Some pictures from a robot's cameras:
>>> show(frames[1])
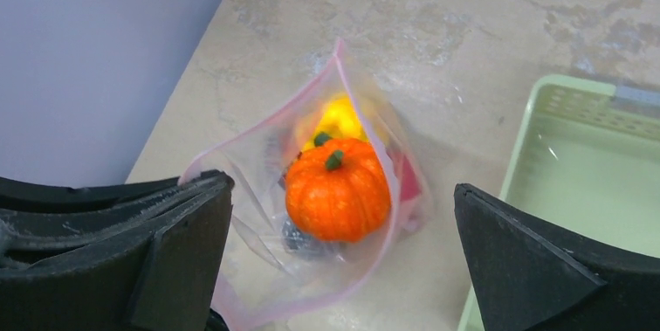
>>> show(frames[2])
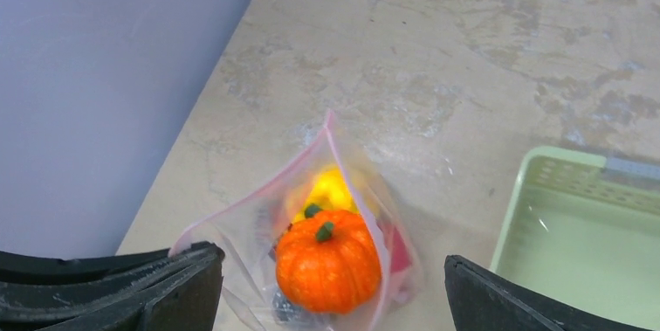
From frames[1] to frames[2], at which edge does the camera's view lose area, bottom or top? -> bottom
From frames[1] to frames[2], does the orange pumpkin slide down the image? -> yes
